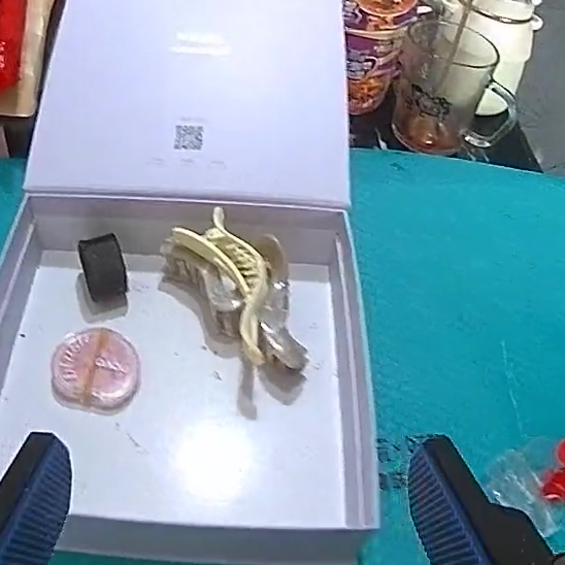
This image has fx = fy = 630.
Suppose the robot wants the pink round disc dead centre in its view. Should it rotate the camera right or left?
(a) left (b) right
(a) left
Asked to hand over the left-hand one of the two as seen in the picture, which would you give, the noodle cup or the black roll?
(a) the black roll (b) the noodle cup
(a) the black roll
If you flipped this picture across its vertical axis, on which side of the noodle cup would the pink round disc be: right or left?
(a) left (b) right
(b) right
To keep a napkin apart from the black roll, which side of the photo, right or left, should it be placed on?
(a) right (b) left
(a) right
